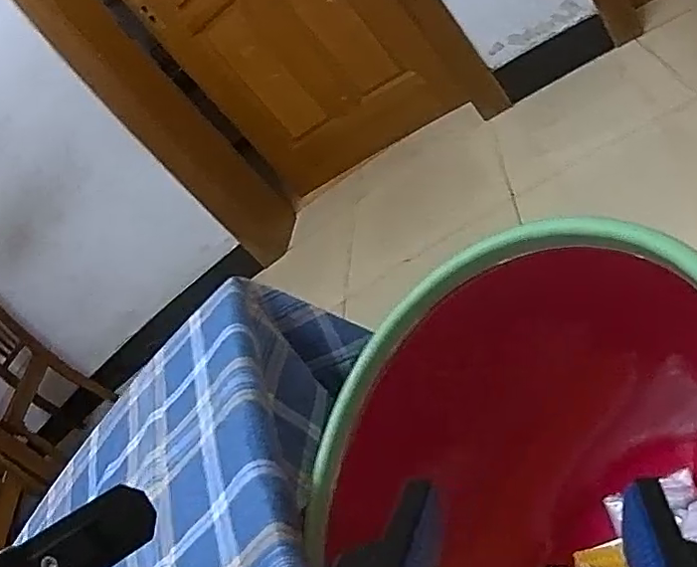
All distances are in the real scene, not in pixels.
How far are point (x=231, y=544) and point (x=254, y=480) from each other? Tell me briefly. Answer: Approximately 3 cm.
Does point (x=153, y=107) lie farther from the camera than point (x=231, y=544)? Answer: yes
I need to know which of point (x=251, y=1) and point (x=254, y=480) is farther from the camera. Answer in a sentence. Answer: Point (x=251, y=1) is farther.
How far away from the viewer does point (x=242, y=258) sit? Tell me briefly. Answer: Roughly 214 cm.
